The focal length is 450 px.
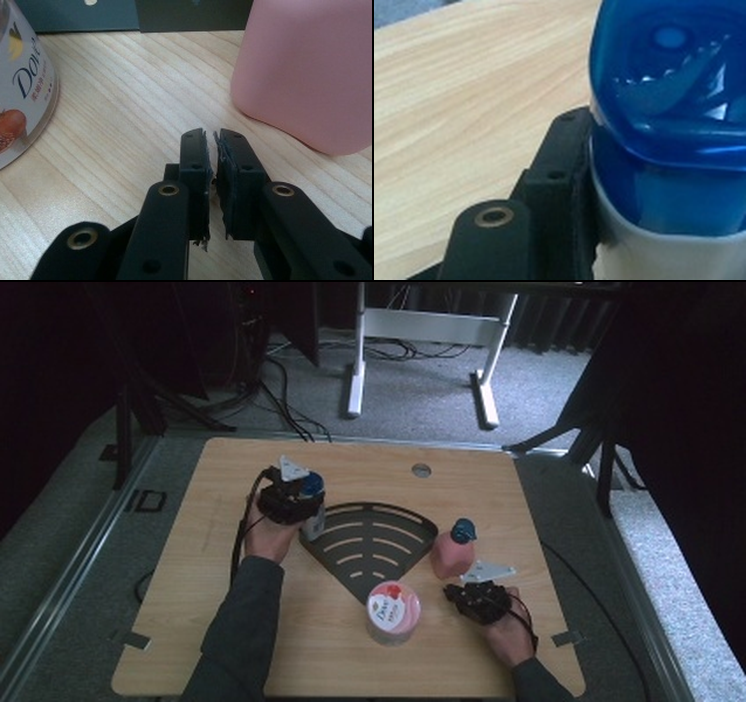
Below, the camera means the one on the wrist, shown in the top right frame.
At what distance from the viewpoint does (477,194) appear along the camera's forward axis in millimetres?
266

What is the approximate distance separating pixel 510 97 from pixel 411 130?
6.4cm

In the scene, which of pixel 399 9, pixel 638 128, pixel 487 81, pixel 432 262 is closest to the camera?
pixel 638 128

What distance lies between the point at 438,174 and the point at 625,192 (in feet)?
0.72

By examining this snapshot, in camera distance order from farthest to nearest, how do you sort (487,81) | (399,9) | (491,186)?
(399,9)
(487,81)
(491,186)

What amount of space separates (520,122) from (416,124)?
6.7cm

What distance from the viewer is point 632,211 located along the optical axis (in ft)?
0.26

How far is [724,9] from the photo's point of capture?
74 millimetres

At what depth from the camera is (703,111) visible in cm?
6.7

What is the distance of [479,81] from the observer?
1.042 ft

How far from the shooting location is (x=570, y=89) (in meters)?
0.30

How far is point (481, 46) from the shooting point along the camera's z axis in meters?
0.34

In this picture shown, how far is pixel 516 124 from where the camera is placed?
0.953ft

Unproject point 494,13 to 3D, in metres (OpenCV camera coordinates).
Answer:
(-0.049, -0.098, 0.357)

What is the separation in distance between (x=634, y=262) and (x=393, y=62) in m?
0.30

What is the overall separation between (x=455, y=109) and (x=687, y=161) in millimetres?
255

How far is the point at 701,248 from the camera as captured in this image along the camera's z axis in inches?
3.07

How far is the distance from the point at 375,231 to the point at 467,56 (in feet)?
0.44

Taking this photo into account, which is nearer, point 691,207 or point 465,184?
point 691,207

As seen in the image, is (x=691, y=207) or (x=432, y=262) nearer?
(x=691, y=207)

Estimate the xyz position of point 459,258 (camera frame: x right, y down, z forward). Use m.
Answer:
(-0.014, 0.016, 0.066)

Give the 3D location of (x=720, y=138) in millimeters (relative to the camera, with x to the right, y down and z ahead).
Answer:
(24, 0, 65)

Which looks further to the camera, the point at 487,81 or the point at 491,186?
the point at 487,81
